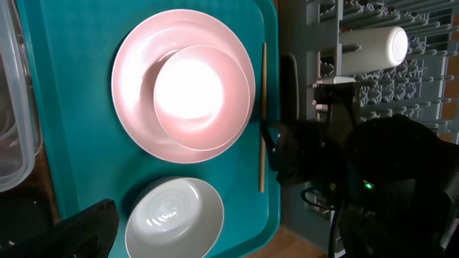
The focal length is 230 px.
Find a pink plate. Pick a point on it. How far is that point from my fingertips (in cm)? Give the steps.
Where the fingertips would meet: pixel (227, 211), depth: about 9.5 cm
Pink plate: pixel (177, 29), depth: about 28.0 cm
Ahead = object depth - fingertip depth = 28.0 - 9.5 = 18.5 cm
Right of the fingertips: about -6.3 cm
Down from the fingertips: about -15.5 cm
Distance = sqrt(ahead^2 + right^2 + down^2) = sqrt(18.5^2 + (-6.3)^2 + (-15.5)^2) = 24.9 cm
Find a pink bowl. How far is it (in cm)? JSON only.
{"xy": [201, 94], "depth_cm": 31.0}
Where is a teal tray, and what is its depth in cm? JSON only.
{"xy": [77, 29], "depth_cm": 23.7}
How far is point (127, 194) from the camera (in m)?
0.284
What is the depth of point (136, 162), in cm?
28.5
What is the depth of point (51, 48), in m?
0.229
